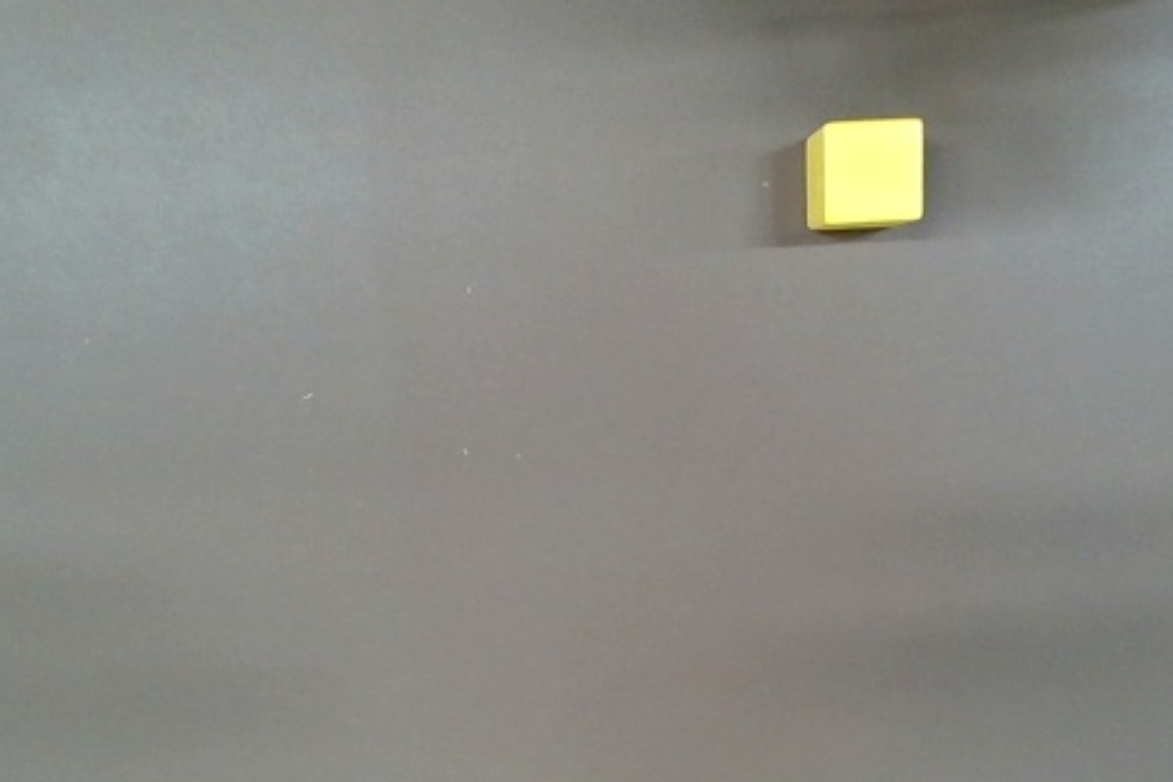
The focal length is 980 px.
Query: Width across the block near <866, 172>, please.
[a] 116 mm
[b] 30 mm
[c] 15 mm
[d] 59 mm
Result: d
